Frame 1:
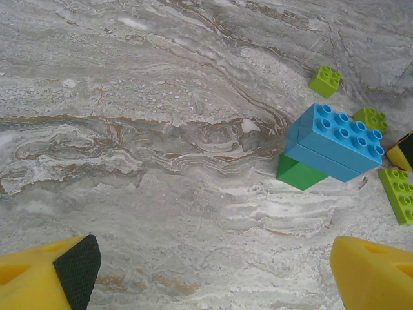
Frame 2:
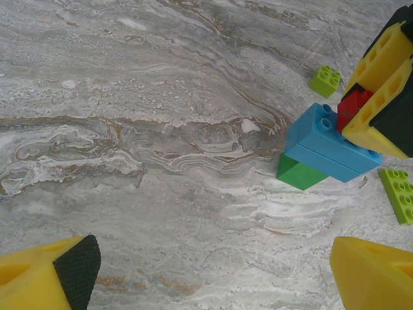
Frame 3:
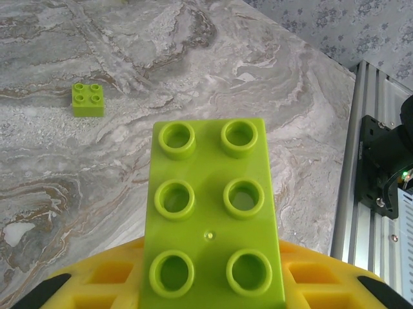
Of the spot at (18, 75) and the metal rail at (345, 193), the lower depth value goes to the spot at (18, 75).
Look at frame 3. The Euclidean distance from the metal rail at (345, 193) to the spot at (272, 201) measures 36.0 cm.
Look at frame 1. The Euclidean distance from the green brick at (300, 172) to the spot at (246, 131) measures 7.0 cm.
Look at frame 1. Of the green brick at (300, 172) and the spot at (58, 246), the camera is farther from the green brick at (300, 172).
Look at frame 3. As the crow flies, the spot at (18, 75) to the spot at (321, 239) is 40.7 cm.
